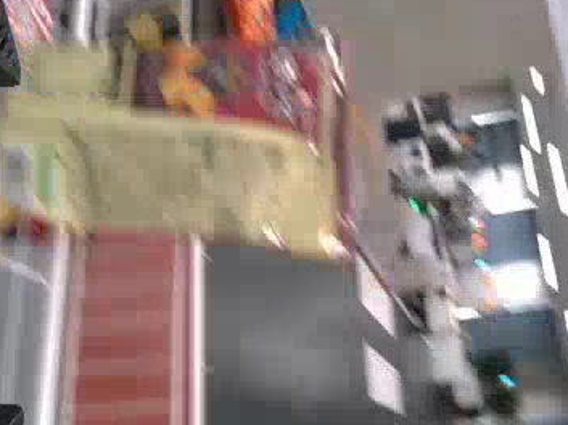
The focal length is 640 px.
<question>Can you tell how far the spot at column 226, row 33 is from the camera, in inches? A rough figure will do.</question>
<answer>Relative to the camera, the spot at column 226, row 33 sits at a depth of 55in.</answer>
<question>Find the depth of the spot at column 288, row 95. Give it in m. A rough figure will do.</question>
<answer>Along the camera's viewing axis, the spot at column 288, row 95 is 0.40m out.</answer>
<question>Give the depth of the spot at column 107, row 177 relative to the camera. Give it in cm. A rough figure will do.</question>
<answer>The spot at column 107, row 177 sits 36cm from the camera.</answer>
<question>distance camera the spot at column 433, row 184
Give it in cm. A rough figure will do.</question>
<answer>The camera sees the spot at column 433, row 184 at a depth of 739cm.</answer>
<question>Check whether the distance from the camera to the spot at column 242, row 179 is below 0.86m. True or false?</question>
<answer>True</answer>
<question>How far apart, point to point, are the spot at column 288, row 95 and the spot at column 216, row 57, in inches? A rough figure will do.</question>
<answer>As the crow flies, the spot at column 288, row 95 to the spot at column 216, row 57 is 2in.</answer>
